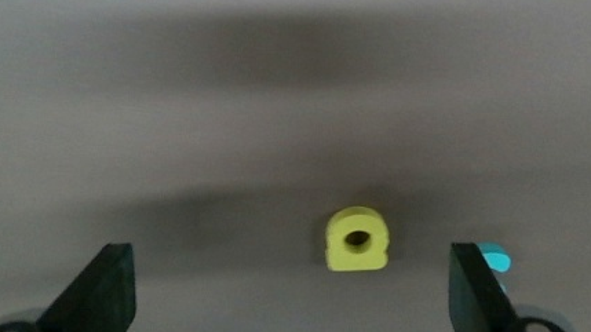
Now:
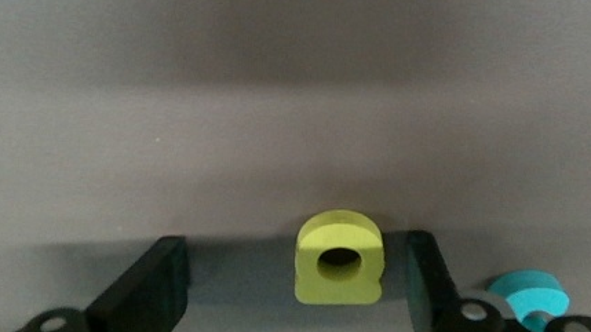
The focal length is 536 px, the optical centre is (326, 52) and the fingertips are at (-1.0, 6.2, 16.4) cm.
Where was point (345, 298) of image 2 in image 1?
[362, 265]
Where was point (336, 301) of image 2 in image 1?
[356, 268]
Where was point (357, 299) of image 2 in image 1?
[370, 266]
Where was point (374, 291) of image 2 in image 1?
[382, 259]
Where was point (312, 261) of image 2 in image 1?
[339, 241]
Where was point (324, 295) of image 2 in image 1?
[348, 264]
